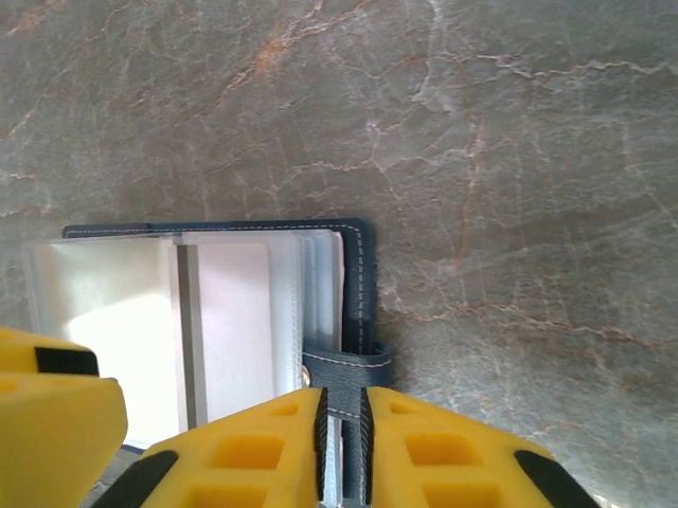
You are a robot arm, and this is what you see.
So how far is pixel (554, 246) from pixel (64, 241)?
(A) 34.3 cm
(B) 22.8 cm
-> (B)
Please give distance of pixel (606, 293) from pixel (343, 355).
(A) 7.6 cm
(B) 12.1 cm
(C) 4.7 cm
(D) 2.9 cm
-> (A)
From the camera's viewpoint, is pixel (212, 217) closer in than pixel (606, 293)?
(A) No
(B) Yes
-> (A)
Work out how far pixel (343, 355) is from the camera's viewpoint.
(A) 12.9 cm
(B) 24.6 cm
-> (A)
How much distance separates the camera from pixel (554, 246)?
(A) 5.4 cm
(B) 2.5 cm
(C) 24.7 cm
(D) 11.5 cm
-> (D)
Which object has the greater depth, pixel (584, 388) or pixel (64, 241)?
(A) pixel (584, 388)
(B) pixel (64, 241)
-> (B)
